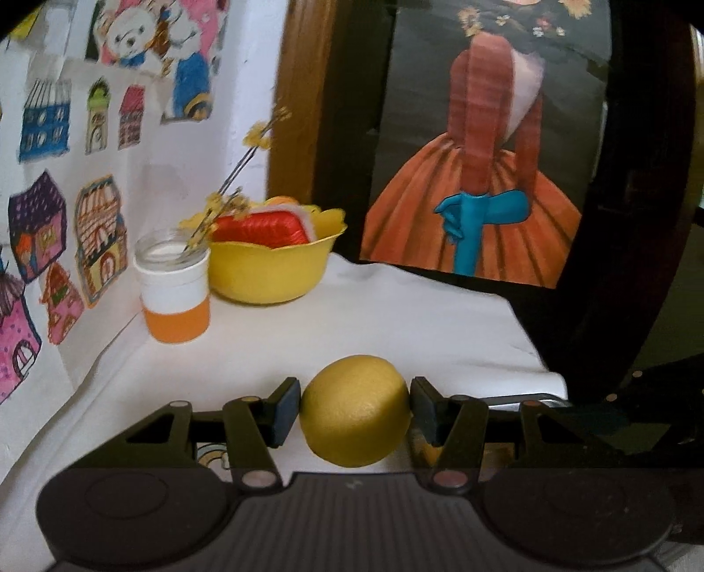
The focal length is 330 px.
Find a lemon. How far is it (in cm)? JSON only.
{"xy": [355, 410], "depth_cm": 14.1}
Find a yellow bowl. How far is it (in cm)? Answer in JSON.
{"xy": [245, 273], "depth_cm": 35.2}
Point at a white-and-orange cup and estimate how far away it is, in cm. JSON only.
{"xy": [172, 279], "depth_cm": 27.4}
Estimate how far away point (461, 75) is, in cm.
57.5
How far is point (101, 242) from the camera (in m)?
0.223
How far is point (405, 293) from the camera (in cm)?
49.8
